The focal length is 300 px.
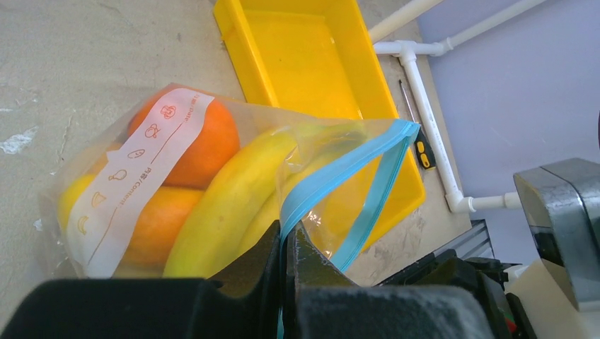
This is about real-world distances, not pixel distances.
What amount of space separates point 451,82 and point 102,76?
77.2 cm

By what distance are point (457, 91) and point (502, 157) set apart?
198mm

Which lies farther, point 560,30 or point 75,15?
point 560,30

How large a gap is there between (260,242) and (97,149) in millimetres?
242

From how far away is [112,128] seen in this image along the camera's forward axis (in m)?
0.284

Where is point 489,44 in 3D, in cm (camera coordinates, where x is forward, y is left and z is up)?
(71.3, -43.8, 30.2)

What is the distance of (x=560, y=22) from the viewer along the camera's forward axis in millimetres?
617

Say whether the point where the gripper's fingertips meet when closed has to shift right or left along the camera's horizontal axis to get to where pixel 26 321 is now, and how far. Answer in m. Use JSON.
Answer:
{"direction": "left", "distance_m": 0.020}

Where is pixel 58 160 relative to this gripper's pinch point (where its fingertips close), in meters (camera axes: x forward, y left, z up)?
(0.109, 0.203, 0.034)

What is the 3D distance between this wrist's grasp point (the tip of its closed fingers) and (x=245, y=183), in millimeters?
49

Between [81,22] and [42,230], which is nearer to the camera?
[42,230]

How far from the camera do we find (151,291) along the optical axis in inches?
1.28

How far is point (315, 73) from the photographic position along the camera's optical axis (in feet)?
1.581

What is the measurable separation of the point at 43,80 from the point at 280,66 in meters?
0.271

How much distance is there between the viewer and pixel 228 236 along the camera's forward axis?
0.174 m

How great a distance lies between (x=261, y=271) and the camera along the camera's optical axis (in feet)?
0.268

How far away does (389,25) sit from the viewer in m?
0.470

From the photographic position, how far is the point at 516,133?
0.691 metres

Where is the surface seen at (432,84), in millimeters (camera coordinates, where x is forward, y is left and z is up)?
(761, -322, 221)

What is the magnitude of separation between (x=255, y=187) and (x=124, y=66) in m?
0.228

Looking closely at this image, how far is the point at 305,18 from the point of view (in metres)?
0.493

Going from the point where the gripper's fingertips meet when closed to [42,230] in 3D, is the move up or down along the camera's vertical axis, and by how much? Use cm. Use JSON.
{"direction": "down", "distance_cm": 2.3}

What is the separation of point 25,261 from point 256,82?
0.860 feet

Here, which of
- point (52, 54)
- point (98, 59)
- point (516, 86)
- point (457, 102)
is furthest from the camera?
point (457, 102)

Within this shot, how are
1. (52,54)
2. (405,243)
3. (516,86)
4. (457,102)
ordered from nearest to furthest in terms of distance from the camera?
(52,54) → (405,243) → (516,86) → (457,102)

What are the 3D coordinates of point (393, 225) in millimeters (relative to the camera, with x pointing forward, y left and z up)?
(431, -125, -76)
